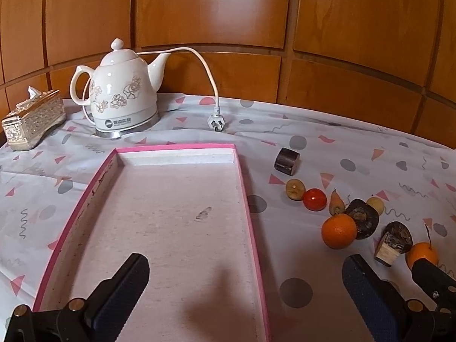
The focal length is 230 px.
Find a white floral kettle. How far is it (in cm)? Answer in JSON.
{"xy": [124, 86], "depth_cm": 35.9}
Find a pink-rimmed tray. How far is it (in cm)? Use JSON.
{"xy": [195, 334], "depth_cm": 14.8}
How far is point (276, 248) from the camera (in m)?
0.227
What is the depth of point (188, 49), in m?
0.418
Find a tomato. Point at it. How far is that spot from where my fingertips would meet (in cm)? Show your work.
Where the fingertips would meet: at (244, 246), depth ~ 13.1 cm
Tomato: at (315, 200), depth ~ 27.4 cm
Ahead = object depth - fingertip depth = 27.4 - 13.1 = 14.3 cm
Right of the fingertips ~ 8.6 cm
Down from the fingertips ~ -1.8 cm
Distance = sqrt(ahead**2 + right**2 + down**2) = sqrt(14.3**2 + 8.6**2 + (-1.8)**2) = 16.8 cm
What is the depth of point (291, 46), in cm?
44.5
